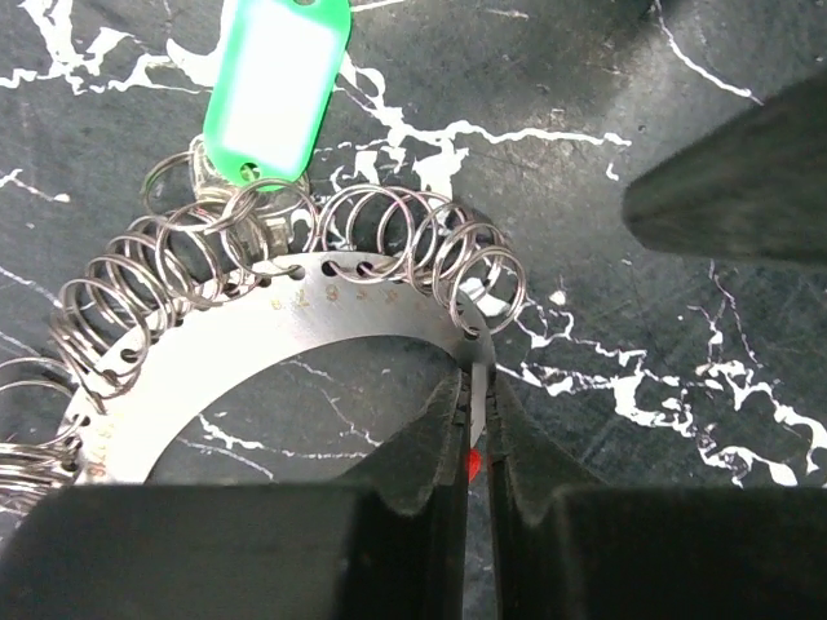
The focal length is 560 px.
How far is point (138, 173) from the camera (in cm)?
12.4
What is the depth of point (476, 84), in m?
0.13
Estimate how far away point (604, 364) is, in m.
0.16
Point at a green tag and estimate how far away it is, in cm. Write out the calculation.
Position in the image: (288, 32)
Edge pixels: (220, 72), (326, 102)
Apparent size = sqrt((326 - 220)^2 + (102 - 72)^2) = 110 px
Physical size: about 2.2 cm
Depth = focal length * physical size / apparent size = 560 * 2.2 / 110 = 11.2 cm
